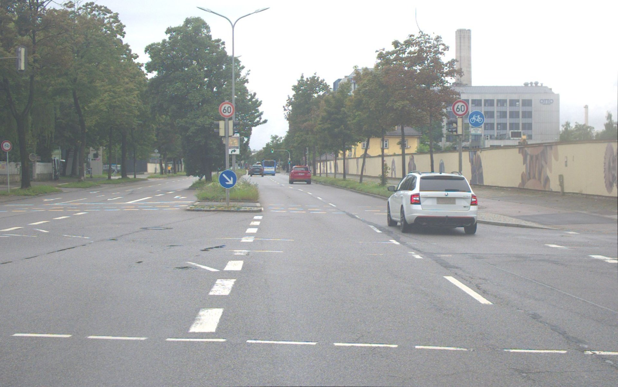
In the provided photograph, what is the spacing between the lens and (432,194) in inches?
966

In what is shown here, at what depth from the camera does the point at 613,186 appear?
41.6 metres

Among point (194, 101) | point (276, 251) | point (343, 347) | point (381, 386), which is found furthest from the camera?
point (194, 101)

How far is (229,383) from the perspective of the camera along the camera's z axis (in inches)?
310

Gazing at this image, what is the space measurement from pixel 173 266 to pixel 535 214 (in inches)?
789

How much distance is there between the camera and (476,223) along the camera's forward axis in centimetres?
2446

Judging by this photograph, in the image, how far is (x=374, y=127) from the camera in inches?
2919

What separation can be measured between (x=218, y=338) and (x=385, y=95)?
44.6 metres

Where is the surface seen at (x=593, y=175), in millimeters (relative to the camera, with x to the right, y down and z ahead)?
(11458, -539, 44058)

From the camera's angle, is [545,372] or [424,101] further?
[424,101]

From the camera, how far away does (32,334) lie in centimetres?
992

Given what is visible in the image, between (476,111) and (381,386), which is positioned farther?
(476,111)

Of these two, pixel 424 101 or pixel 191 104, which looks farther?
pixel 191 104

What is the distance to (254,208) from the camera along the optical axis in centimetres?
3575

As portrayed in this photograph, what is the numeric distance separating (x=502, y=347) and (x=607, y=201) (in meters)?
32.3

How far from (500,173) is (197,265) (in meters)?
46.2

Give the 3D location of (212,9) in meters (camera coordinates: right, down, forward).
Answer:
(-5.31, -10.07, 62.13)

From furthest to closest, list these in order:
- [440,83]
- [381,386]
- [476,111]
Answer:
1. [440,83]
2. [476,111]
3. [381,386]

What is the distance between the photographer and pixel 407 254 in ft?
63.3

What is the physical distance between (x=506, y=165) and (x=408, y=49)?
33.7 ft

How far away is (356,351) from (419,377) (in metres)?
1.19

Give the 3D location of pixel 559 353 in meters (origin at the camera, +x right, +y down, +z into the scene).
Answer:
(2.15, 1.38, 9.36)

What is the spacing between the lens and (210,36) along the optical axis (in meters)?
74.5
